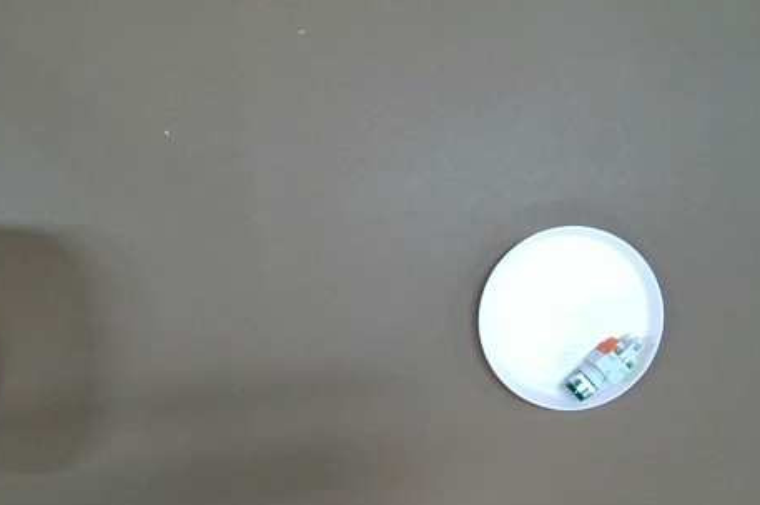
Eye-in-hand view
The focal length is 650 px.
The pink plate lies at roughly 65 cm from the camera.
The pink plate is approximately 19 cm in width.
